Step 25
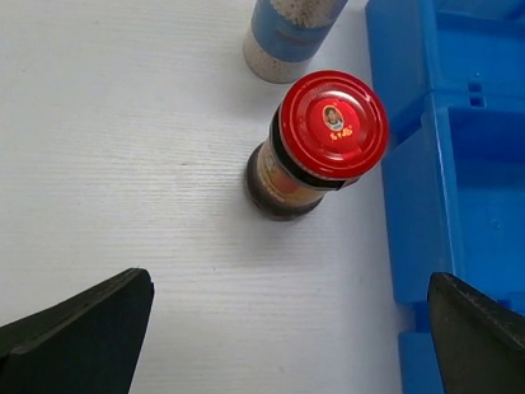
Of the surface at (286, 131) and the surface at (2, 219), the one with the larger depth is the surface at (2, 219).
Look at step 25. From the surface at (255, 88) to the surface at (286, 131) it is 6 inches.
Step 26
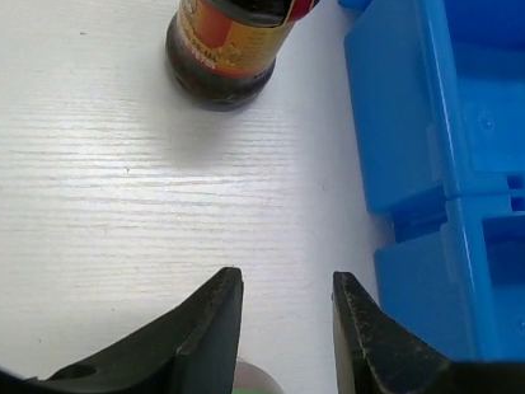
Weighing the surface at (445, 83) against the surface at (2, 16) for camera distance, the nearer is the surface at (445, 83).
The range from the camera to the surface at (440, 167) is 9 inches.
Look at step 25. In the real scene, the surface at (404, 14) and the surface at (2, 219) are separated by 13 inches, point to point.
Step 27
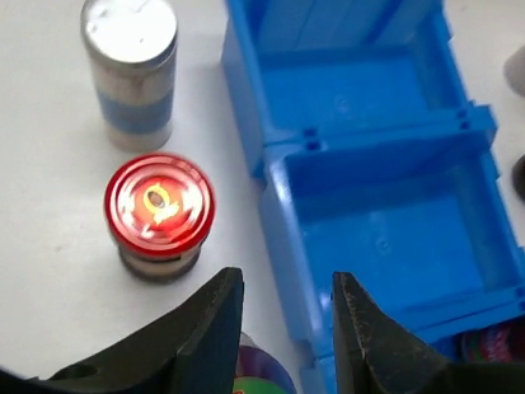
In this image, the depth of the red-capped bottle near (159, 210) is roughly 12 inches.
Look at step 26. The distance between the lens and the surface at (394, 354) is 3 inches.
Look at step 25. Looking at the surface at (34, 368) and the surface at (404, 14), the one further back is the surface at (404, 14).
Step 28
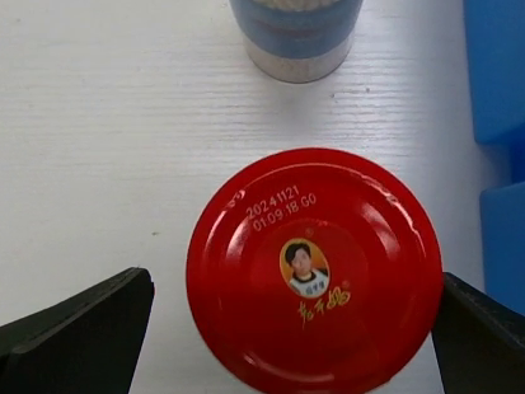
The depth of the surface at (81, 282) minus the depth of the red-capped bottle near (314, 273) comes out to 6 inches.
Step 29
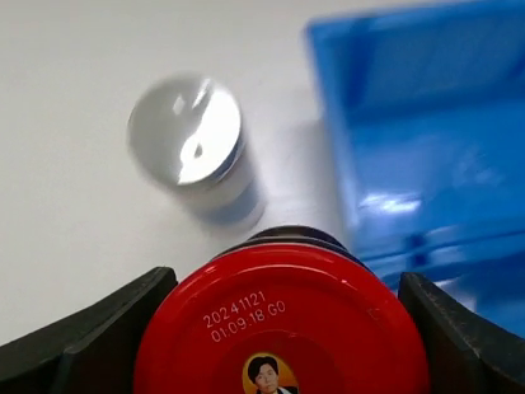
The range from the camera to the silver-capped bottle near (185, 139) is 10 inches.
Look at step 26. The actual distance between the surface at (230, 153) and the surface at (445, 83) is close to 5 inches.
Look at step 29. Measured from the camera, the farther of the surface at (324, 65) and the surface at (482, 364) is the surface at (324, 65).
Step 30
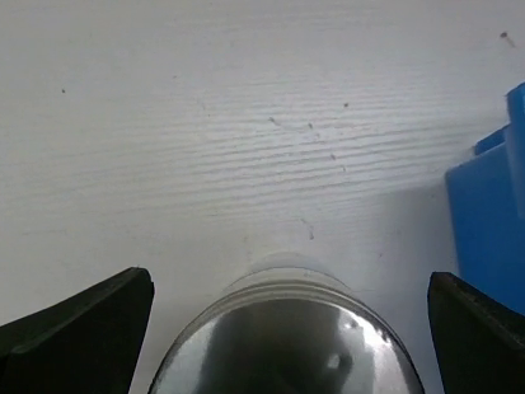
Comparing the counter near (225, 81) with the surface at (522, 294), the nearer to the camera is the surface at (522, 294).
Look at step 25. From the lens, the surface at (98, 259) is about 15 inches away.
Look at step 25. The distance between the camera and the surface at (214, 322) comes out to 15 inches.
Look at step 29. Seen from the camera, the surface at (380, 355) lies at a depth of 4 inches.
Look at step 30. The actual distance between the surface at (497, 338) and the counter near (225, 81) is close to 8 inches.
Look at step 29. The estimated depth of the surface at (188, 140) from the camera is 10 inches.
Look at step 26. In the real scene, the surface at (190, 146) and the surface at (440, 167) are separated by 6 inches, point to point.
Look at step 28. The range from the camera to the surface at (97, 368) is 5 inches.
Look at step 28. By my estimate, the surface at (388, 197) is 5 inches from the camera.
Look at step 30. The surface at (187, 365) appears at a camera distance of 4 inches.
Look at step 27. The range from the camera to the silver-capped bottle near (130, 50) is 13 inches.
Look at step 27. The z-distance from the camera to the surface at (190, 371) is 3 inches.
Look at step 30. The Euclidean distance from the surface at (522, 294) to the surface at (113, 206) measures 7 inches.
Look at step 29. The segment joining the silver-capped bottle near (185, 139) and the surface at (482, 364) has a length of 8 inches.
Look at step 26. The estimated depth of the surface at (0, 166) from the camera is 11 inches.
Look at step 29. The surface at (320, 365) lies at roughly 4 inches from the camera.
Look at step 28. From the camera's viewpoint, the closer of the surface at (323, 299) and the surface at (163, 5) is the surface at (323, 299).
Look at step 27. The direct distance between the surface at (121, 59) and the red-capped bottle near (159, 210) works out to 4 inches.
